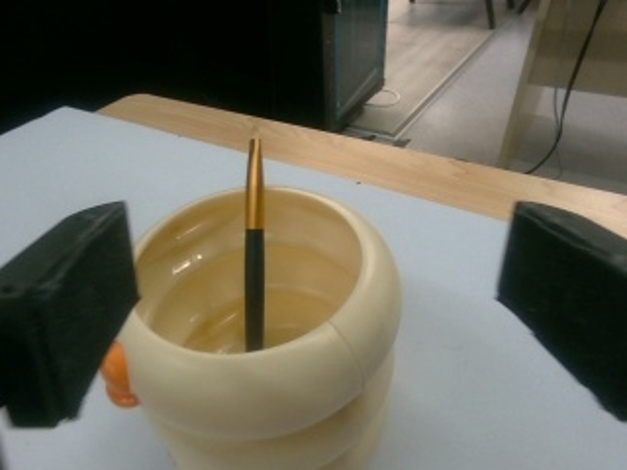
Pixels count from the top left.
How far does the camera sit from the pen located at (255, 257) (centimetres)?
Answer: It's about 16.1 cm away.
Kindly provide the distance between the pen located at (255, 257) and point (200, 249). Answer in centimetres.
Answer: 3.5 cm or so.
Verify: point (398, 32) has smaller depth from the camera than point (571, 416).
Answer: No.
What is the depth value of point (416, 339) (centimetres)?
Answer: The camera is 23.5 cm from point (416, 339).
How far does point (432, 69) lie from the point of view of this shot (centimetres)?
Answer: Depth: 242.9 cm.
